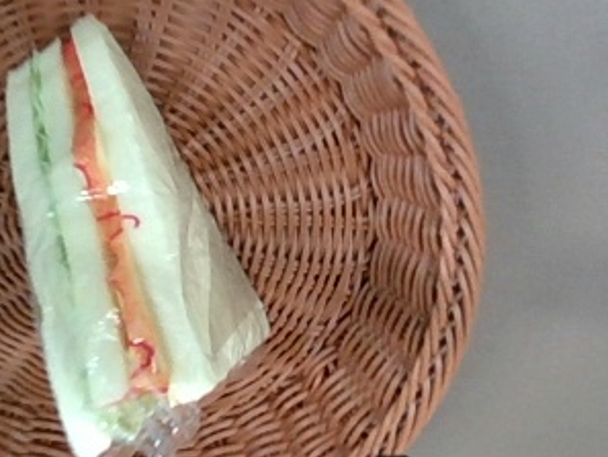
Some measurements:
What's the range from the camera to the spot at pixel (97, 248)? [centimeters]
26.9 centimeters.
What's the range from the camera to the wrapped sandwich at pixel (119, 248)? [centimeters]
27.0 centimeters.
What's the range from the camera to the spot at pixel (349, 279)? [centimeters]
34.3 centimeters.
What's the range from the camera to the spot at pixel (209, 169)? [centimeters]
32.5 centimeters.
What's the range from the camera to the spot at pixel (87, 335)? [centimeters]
26.6 centimeters.
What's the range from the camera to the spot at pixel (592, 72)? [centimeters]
32.6 centimeters.
